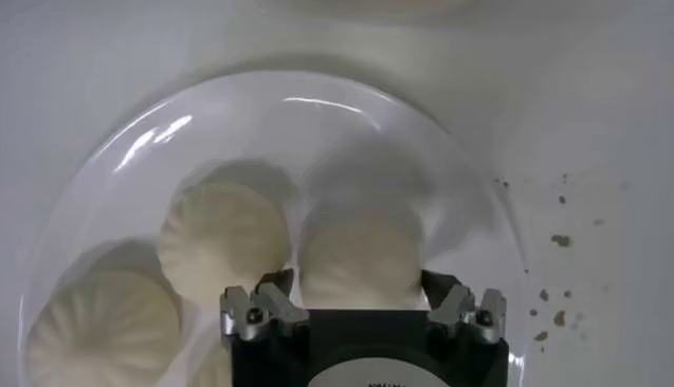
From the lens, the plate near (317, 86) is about 22.2 cm away.
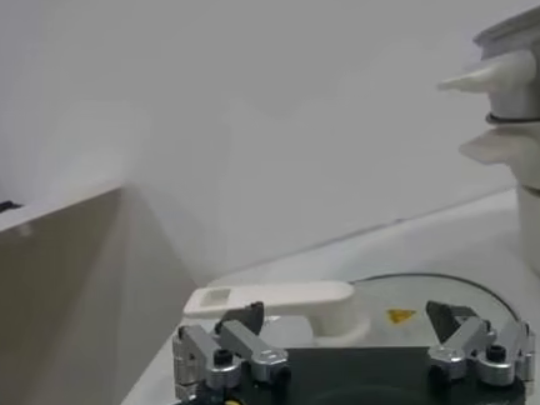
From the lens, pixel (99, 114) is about 69.2 cm away.
